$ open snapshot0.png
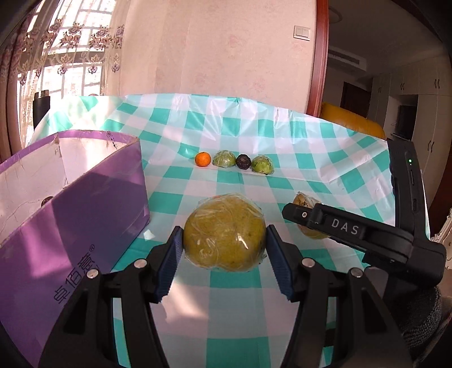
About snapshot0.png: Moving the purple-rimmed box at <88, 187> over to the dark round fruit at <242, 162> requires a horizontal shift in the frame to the right.
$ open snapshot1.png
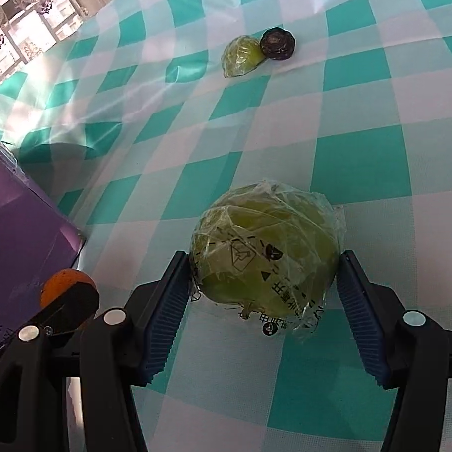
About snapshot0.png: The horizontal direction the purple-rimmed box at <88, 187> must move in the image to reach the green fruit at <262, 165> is right.
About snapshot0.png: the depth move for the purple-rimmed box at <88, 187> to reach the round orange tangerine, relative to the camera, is farther
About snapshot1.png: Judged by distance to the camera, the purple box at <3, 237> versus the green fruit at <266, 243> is farther.
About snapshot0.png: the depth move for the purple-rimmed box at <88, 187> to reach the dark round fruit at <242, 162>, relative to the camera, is farther
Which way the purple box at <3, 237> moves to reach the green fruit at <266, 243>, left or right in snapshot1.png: right.
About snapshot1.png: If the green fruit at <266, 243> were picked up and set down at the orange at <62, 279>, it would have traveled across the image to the left.
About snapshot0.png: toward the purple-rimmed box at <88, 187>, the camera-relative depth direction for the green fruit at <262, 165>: closer
